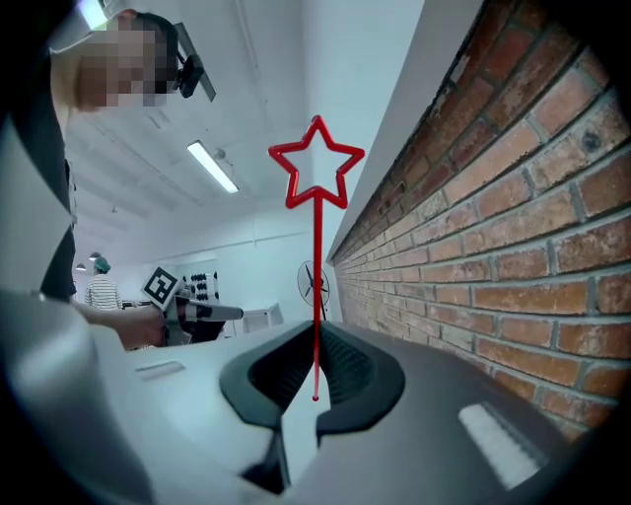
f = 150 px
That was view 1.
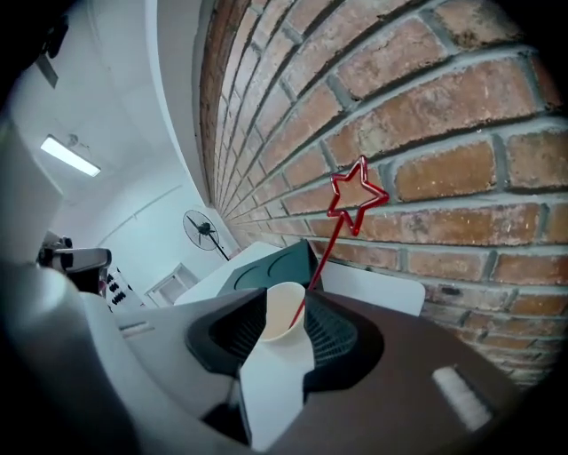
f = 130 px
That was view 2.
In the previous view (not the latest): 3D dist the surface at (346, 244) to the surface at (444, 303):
1.15 m.
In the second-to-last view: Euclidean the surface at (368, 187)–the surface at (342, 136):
0.23 m.
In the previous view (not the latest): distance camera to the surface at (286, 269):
3.07 m.
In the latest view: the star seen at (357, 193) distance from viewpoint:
0.17 m.
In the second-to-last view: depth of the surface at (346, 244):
1.46 m.
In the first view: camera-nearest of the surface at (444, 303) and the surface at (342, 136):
The surface at (444, 303).
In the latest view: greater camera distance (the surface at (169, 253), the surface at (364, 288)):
The surface at (169, 253).
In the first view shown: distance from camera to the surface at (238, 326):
2.78 m.
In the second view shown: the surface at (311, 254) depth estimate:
0.30 m.
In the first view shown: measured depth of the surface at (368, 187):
0.53 m.
